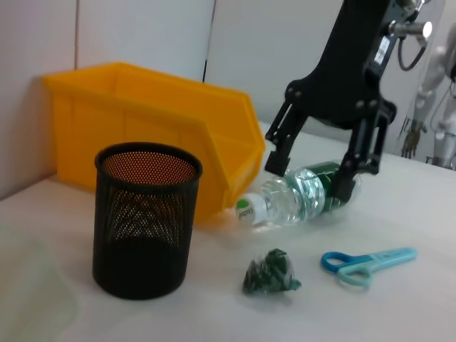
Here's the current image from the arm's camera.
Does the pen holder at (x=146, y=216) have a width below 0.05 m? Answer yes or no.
no
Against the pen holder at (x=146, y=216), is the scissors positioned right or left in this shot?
right
